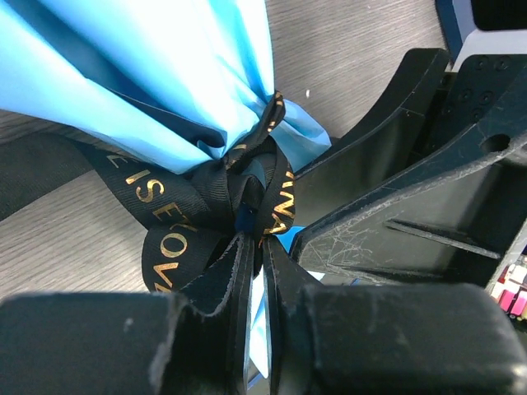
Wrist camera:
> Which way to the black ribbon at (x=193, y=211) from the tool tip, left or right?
left
